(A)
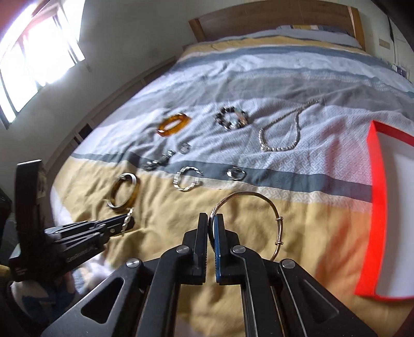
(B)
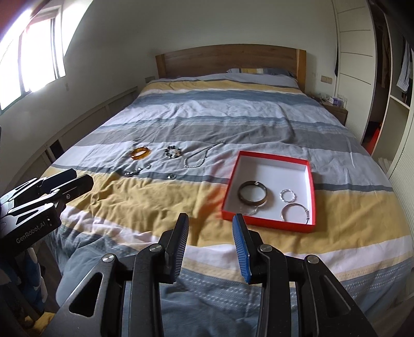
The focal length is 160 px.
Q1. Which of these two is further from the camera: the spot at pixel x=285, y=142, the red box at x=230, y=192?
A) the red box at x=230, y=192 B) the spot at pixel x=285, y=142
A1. B

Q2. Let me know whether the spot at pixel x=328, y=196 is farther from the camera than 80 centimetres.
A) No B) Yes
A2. A

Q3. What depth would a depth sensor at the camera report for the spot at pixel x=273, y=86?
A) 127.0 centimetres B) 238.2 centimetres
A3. A

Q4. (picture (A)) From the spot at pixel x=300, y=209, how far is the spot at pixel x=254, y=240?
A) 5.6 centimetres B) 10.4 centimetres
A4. A

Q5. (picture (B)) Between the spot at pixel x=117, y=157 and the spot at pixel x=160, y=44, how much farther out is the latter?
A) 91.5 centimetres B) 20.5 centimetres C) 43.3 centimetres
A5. A

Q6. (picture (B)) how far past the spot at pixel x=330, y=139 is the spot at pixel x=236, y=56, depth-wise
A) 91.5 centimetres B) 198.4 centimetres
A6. A

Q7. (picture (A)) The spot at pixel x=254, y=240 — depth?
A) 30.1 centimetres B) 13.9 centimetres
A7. B

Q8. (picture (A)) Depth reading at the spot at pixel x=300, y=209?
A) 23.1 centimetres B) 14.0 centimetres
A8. B

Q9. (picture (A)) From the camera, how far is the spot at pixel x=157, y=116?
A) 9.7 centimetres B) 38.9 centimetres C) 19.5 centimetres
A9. B

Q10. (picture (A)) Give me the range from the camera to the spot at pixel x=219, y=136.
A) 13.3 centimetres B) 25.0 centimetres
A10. B

